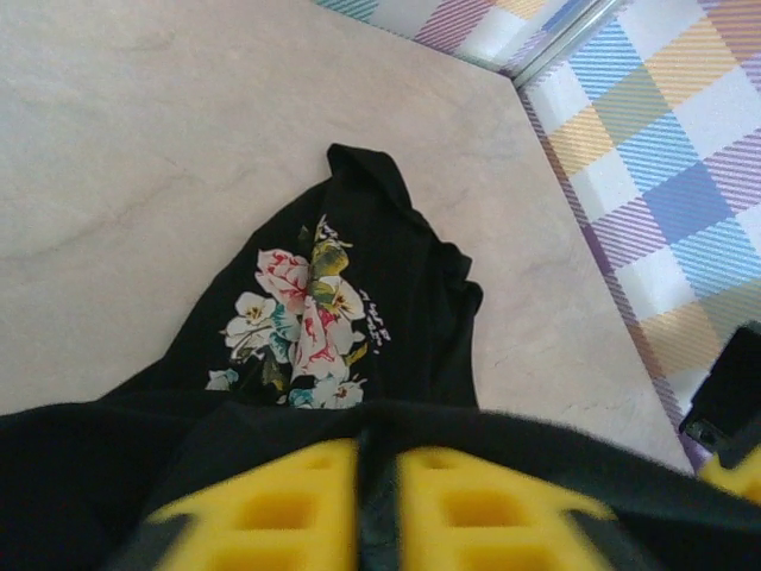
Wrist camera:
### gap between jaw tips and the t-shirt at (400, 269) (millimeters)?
313 mm

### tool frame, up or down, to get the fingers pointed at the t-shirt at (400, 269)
down

